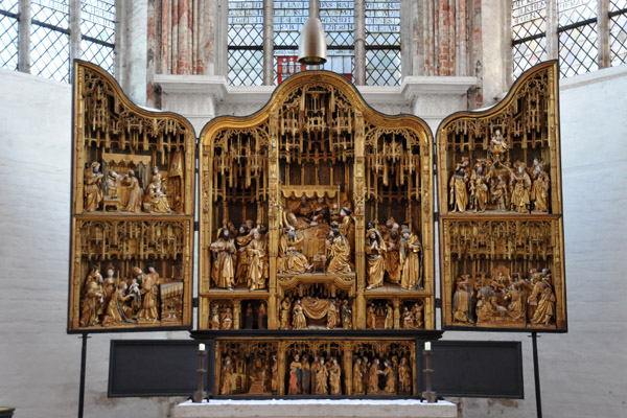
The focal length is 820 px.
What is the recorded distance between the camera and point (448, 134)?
45.7ft

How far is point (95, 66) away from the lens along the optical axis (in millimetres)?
13180

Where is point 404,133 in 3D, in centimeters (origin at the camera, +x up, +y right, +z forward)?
(131, 158, 1415)

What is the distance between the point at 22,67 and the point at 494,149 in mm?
9416

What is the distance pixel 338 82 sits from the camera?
14141 millimetres

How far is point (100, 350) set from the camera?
16.1 meters

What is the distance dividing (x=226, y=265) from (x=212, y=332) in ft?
3.74

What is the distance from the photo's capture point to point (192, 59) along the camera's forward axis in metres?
17.6

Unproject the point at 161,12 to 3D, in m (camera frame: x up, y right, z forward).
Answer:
(4.23, -3.27, 17.59)

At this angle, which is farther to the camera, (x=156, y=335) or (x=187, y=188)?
(x=156, y=335)

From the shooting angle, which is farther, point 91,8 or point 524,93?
point 91,8

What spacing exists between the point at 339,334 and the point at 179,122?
4.45m

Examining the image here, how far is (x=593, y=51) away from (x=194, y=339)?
10.0 meters

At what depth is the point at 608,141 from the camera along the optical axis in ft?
50.2

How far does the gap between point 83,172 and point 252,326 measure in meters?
3.85

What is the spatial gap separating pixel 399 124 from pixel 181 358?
5.38 metres

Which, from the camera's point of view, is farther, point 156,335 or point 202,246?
point 156,335

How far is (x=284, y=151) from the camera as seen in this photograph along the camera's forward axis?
14.5 metres

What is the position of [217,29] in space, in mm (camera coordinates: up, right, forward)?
(4053, -2162, 18516)

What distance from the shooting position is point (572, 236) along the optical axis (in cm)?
1577

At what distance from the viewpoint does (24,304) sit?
1501 centimetres
